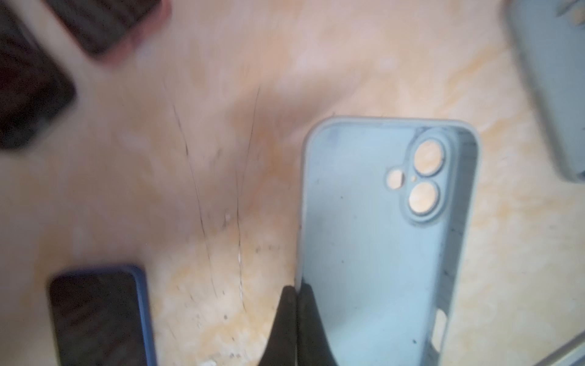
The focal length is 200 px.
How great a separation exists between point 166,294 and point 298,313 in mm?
147

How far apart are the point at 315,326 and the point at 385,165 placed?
0.065 metres

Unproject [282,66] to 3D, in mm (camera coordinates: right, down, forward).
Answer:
(-11, -83, 160)

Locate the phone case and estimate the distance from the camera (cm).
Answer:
(374, 228), 9.3 cm

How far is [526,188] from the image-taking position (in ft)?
0.549

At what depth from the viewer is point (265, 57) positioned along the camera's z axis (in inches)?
6.29

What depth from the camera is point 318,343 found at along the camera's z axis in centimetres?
6.1

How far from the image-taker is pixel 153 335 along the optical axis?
16.9 cm

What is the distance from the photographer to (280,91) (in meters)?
0.161

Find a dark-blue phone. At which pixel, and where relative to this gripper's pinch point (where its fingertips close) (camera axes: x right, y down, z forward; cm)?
(98, 317), offset (-15.3, 4.7, 6.5)

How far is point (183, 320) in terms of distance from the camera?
0.169m

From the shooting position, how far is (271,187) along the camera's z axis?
0.539 ft

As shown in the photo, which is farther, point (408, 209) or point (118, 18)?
point (118, 18)

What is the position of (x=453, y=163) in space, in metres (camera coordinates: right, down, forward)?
(0.072, -0.007, 0.094)

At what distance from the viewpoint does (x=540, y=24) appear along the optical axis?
0.516 feet

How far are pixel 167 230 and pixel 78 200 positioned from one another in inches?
2.91

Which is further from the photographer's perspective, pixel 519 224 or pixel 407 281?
pixel 519 224

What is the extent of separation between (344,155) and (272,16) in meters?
0.135
